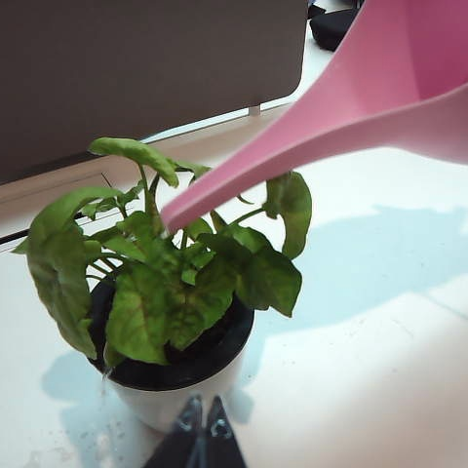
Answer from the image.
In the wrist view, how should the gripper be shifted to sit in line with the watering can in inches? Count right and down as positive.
(6.8, -0.4)
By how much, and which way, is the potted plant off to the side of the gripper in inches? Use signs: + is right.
-1.6
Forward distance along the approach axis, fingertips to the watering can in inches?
13.1
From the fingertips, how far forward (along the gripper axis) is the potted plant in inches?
4.8
